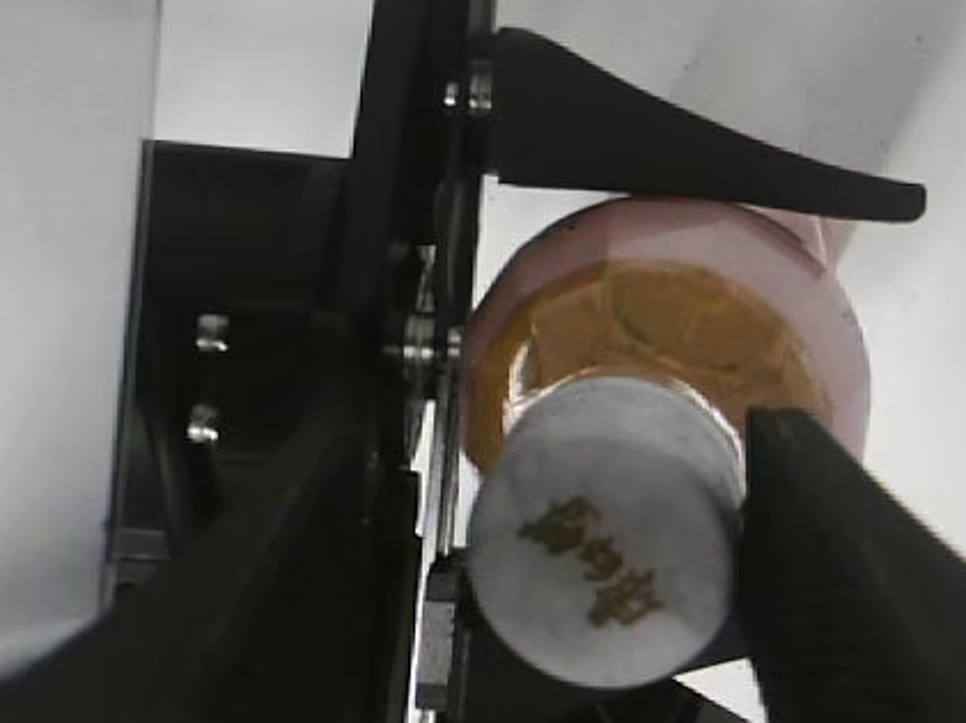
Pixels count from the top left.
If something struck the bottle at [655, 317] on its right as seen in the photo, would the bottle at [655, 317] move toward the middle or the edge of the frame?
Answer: the middle
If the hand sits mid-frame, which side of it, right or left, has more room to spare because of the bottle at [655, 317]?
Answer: left
